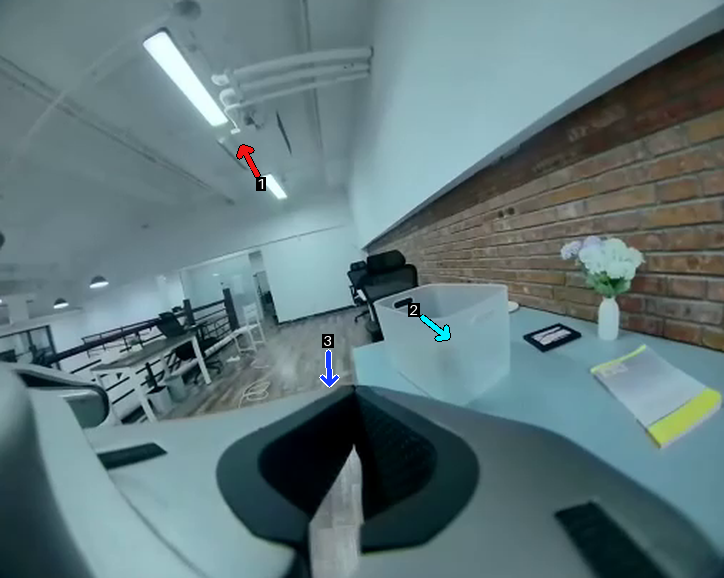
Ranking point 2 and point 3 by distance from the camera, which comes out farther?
point 3

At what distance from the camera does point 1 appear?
~2.26 m

